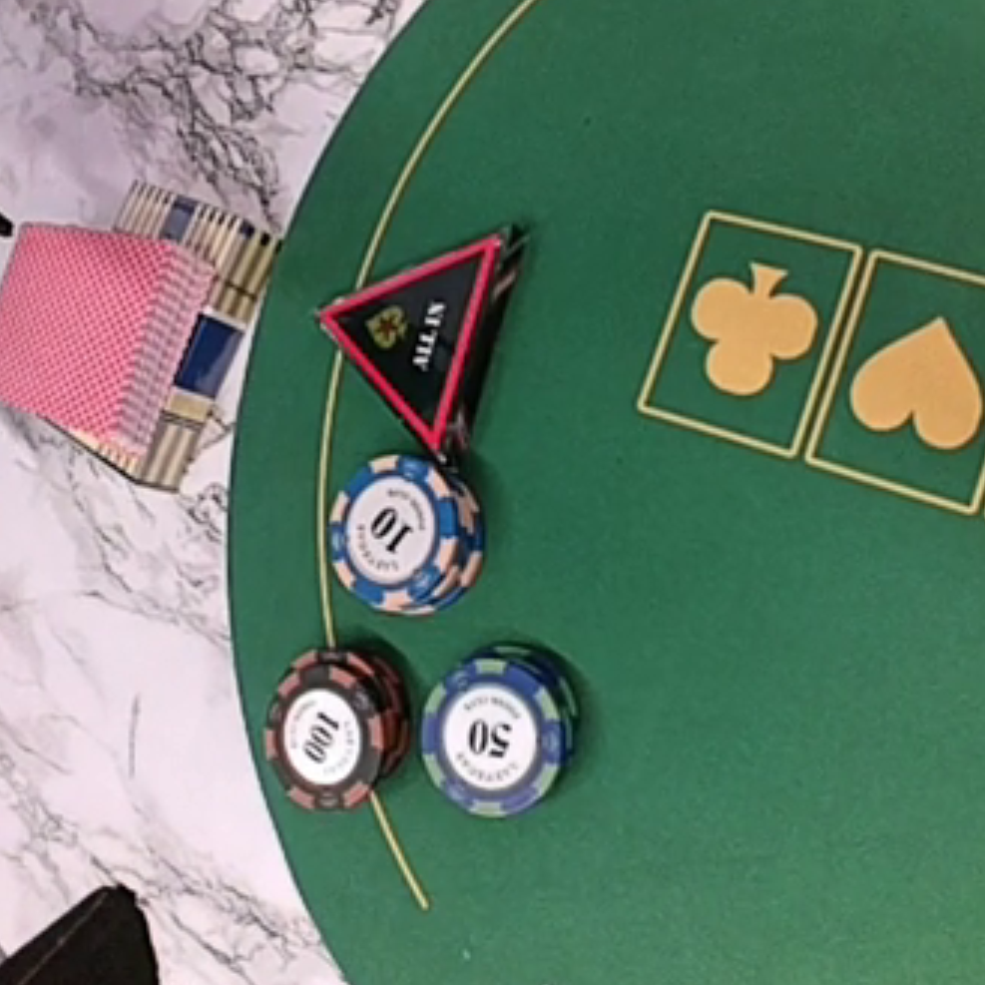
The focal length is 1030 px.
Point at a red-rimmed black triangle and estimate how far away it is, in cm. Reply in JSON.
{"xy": [417, 330], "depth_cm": 27.9}
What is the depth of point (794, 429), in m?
0.246
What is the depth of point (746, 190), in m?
0.263
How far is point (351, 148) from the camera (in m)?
0.317
